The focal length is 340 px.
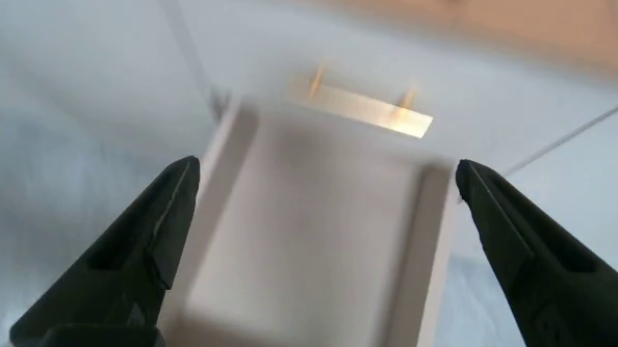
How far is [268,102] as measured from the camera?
0.420 meters

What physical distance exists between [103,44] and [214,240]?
0.320 metres

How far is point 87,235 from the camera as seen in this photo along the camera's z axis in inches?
35.82

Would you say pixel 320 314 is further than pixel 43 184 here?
No

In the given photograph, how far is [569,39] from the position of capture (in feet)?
0.718

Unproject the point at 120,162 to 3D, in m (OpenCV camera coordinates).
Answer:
(-0.541, -0.031, 0.966)

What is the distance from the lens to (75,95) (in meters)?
0.587

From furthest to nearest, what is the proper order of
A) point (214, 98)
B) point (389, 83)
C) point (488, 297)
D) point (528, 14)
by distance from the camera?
1. point (488, 297)
2. point (214, 98)
3. point (389, 83)
4. point (528, 14)

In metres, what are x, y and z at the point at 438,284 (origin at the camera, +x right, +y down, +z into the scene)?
(0.157, 0.134, 0.412)

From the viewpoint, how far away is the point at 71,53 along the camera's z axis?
44.4cm

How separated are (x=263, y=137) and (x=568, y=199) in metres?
0.452

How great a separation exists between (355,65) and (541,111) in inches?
6.59

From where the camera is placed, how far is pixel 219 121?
51.6 centimetres

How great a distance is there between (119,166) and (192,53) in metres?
0.739

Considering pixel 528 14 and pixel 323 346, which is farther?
pixel 323 346

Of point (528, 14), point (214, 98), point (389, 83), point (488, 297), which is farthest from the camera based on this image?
point (488, 297)

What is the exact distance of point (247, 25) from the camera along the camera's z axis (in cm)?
29.7

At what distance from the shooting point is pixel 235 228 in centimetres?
56.4

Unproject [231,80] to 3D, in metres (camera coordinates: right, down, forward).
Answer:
(-0.090, -0.108, 0.394)

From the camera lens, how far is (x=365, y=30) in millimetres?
264

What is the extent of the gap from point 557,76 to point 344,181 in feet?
1.205

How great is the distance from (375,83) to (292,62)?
0.082m

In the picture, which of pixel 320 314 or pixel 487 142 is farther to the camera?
pixel 320 314
